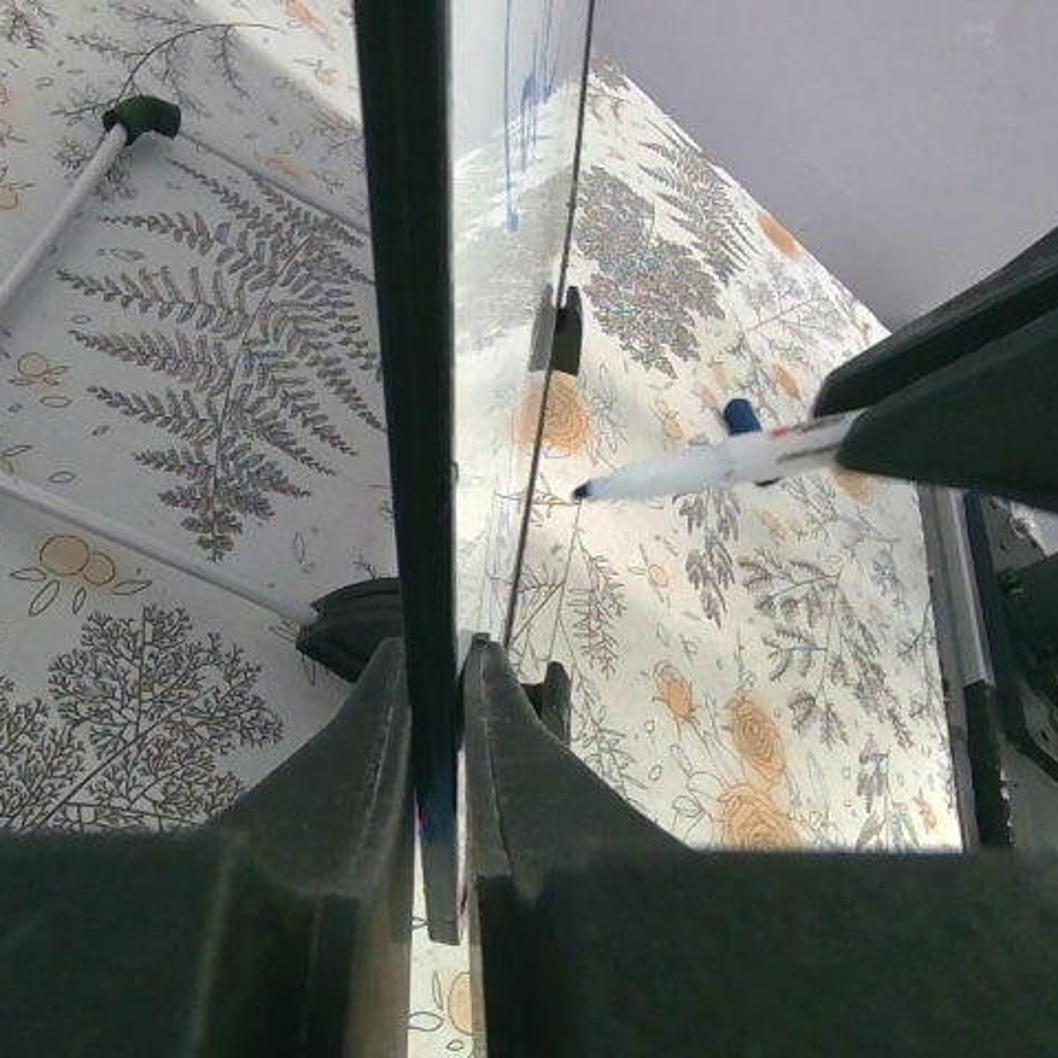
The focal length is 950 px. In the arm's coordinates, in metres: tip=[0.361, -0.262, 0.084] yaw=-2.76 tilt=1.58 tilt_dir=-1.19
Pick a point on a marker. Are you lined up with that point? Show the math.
Marker: pixel (759, 457)
Going straight down, the gripper lands at: (242, 827)
Offset right in the image ~ 0.057 m
Offset up in the image ~ 0.053 m
Image right, in the arm's axes = (cos(yaw), sin(yaw)) = (cos(-2.76), sin(-2.76)) = (-0.928, -0.372)
Image up, in the arm's axes = (-sin(yaw), cos(yaw)) = (0.372, -0.928)
Move = offset right * image right + offset up * image up = 0.057 * (-0.928, -0.372) + 0.053 * (0.372, -0.928) = (-0.033, -0.070) m
Goal = tip + move = (0.361, -0.262) + (-0.033, -0.070) = (0.328, -0.332) m
Length of the move = sqrt((-0.033)**2 + (-0.070)**2) = 0.077 m
Lined up (within 0.02 m)? 0.077 >= 0.02, so no
